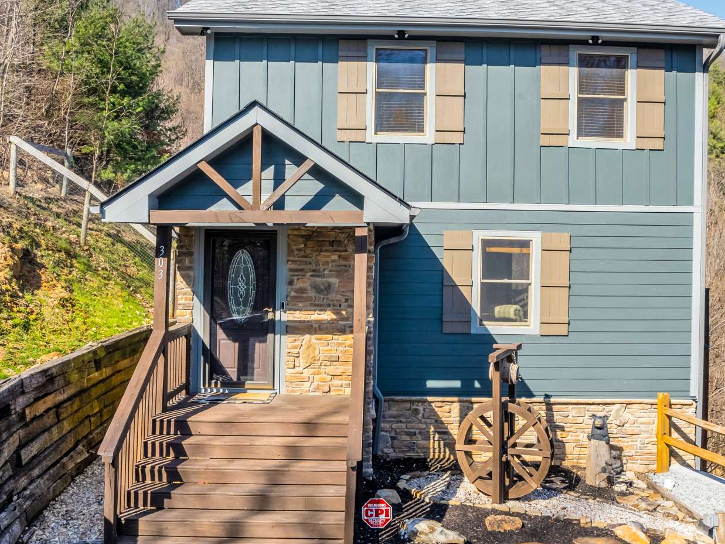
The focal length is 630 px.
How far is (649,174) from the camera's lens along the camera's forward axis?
27.7 feet

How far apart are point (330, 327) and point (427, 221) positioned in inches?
77.7

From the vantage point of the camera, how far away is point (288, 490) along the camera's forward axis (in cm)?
620

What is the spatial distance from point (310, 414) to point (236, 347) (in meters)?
1.54

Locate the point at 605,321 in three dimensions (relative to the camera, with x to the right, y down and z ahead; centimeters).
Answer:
(331, 67, 854)

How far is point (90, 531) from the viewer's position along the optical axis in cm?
601

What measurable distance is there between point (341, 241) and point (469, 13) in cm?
364

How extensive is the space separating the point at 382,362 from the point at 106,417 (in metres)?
3.48

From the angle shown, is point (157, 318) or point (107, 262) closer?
point (157, 318)

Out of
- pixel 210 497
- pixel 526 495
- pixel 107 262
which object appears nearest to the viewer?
pixel 210 497

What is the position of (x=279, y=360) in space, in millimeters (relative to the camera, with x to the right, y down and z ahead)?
(-1007, 1073, 7840)

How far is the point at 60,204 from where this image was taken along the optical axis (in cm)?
1209

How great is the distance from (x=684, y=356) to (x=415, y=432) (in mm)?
3814

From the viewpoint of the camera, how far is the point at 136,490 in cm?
619

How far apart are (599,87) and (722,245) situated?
18.3 meters

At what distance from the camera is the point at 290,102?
27.7ft

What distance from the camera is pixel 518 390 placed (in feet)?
28.0

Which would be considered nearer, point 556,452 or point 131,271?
point 556,452

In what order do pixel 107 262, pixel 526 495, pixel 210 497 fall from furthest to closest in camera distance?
pixel 107 262, pixel 526 495, pixel 210 497

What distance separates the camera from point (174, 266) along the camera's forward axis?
783 cm

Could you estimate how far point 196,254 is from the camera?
7830mm

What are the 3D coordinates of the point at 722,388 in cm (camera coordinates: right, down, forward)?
(1092, 352, 1899)

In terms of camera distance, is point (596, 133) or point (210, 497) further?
point (596, 133)
